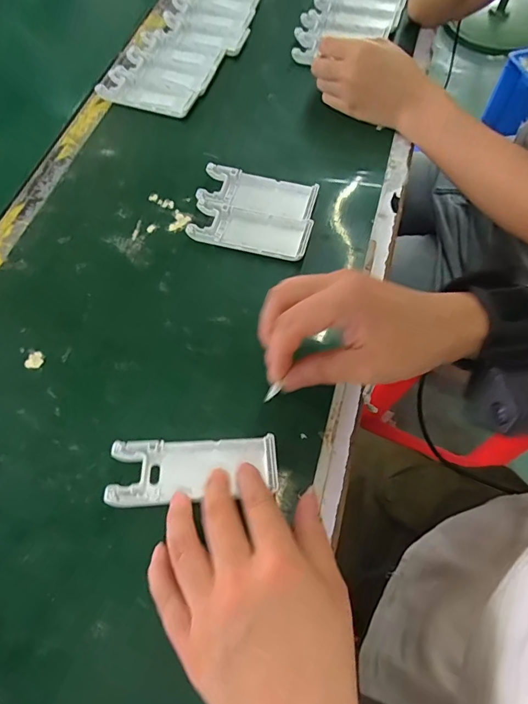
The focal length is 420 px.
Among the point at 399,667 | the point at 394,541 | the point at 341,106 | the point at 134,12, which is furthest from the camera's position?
the point at 134,12

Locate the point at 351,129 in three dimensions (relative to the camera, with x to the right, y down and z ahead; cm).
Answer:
(9.3, -23.5, 44.9)

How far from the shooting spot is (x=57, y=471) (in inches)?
10.89

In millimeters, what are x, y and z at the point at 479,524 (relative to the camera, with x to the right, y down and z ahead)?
(177, 141, 347)

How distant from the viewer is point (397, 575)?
0.343m

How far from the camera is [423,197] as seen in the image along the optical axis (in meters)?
0.640

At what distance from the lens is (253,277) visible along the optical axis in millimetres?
360

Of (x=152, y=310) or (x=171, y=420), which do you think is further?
(x=152, y=310)

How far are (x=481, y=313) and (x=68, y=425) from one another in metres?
0.274

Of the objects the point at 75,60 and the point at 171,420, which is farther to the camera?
the point at 75,60

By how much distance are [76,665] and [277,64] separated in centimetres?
58.5

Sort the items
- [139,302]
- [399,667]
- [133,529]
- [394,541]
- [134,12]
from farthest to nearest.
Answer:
[134,12] → [394,541] → [139,302] → [399,667] → [133,529]

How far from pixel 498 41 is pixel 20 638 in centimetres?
251.1

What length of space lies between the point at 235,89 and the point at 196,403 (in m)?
0.381

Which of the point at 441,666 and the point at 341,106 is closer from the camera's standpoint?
the point at 441,666

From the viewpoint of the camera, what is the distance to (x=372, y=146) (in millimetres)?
437

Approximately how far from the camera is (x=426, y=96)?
39.0cm

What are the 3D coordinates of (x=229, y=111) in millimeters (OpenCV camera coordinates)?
(-38, -265, 466)

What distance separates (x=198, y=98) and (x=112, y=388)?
13.46 inches

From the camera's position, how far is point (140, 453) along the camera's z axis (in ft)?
0.906

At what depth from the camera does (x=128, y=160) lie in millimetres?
414

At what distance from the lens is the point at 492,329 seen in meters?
0.235

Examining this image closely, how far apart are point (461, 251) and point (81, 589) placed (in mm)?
539
